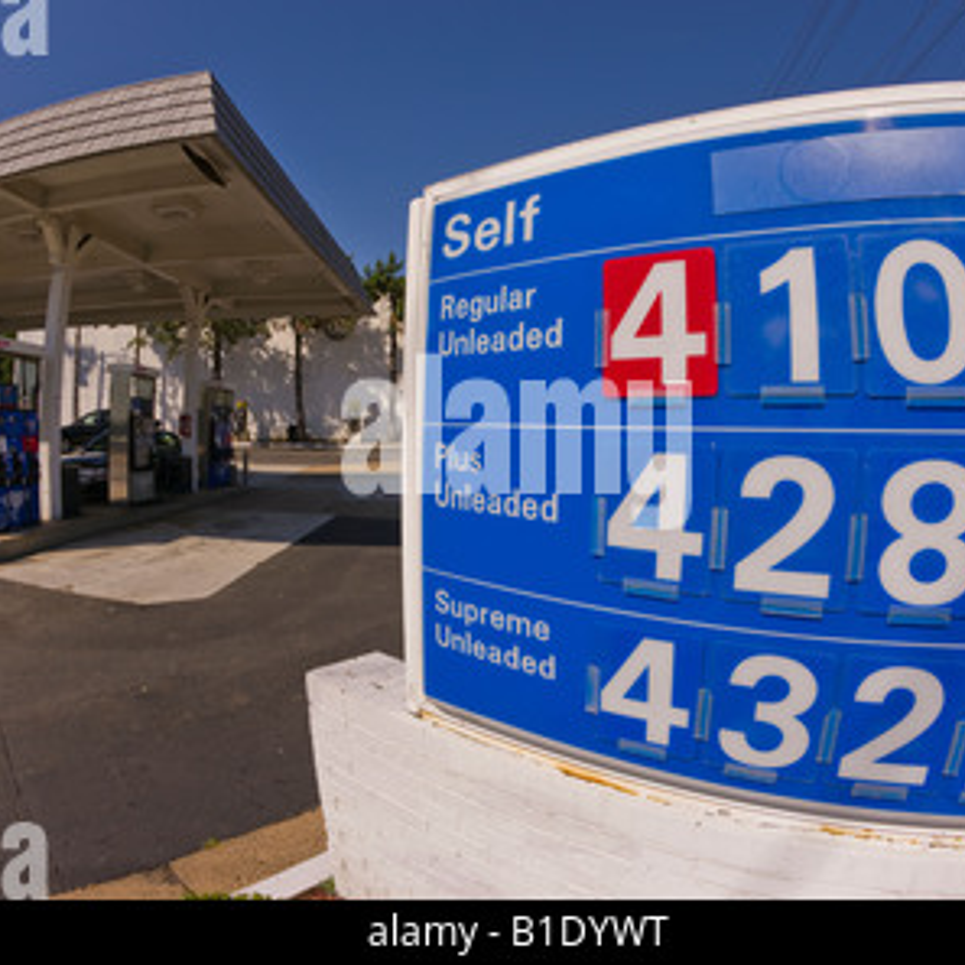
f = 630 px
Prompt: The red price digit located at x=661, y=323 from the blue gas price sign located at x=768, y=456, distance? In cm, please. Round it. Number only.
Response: 52

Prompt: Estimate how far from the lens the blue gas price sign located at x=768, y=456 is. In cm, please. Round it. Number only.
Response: 187

